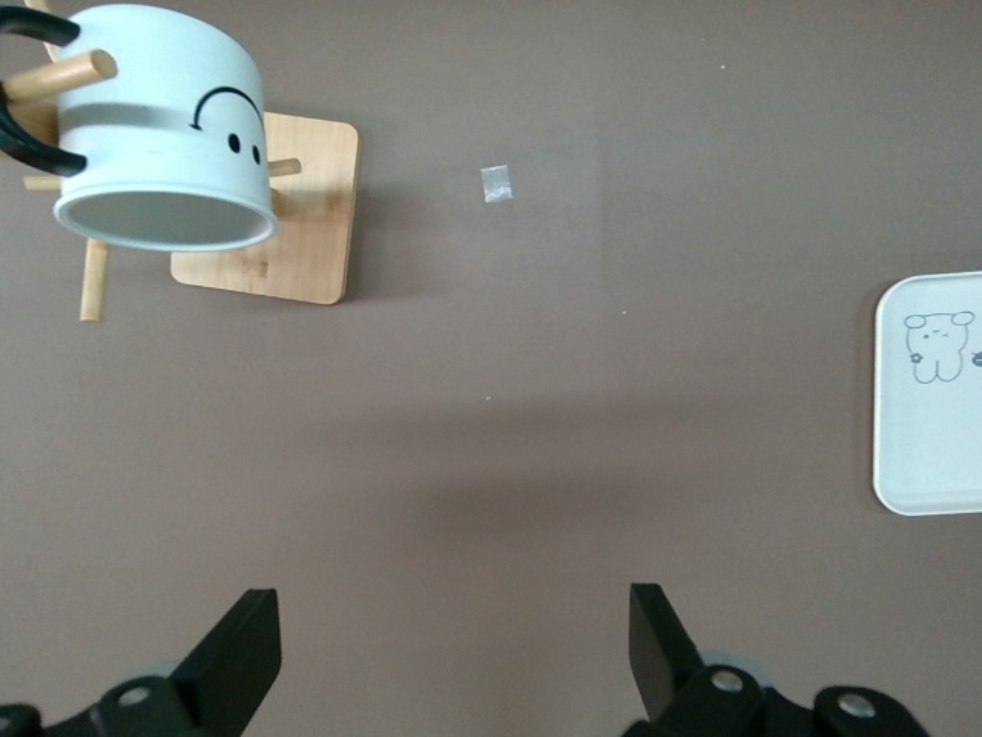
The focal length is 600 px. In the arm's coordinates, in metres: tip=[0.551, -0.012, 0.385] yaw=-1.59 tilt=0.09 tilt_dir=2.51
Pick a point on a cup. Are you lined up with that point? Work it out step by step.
Cup: pixel (160, 132)
Spot straight below the gripper: (507, 373)
Gap right in the image ≈ -0.136 m
Gap up in the image ≈ 0.152 m
Image right, in the arm's axes = (cos(yaw), sin(yaw)) = (cos(-1.59), sin(-1.59)) = (-0.019, -1.000)
Image up, in the arm's axes = (-sin(yaw), cos(yaw)) = (1.000, -0.019)
Move = gap right × image right + gap up × image up = -0.136 × (-0.019, -1.000) + 0.152 × (1.000, -0.019) = (0.155, 0.133) m
Goal = tip + move = (0.551, -0.012) + (0.155, 0.133) = (0.706, 0.121) m
Length of the move = √(0.155² + 0.133²) = 0.204 m
Lined up (within 0.02 m)? 0.204 ≥ 0.02, so no
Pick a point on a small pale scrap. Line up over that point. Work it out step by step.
Small pale scrap: pixel (496, 183)
Spot straight below the gripper: (507, 373)
Gap right in the image ≈ -0.006 m
Gap up in the image ≈ 0.171 m
Image right, in the arm's axes = (cos(yaw), sin(yaw)) = (cos(-1.59), sin(-1.59)) = (-0.019, -1.000)
Image up, in the arm's axes = (-sin(yaw), cos(yaw)) = (1.000, -0.019)
Move = gap right × image right + gap up × image up = -0.006 × (-0.019, -1.000) + 0.171 × (1.000, -0.019) = (0.171, 0.003) m
Goal = tip + move = (0.551, -0.012) + (0.171, 0.003) = (0.722, -0.009) m
Length of the move = √(0.171² + 0.003²) = 0.171 m
Lined up before moving (within 0.02 m)? 0.171 ≥ 0.02, so no
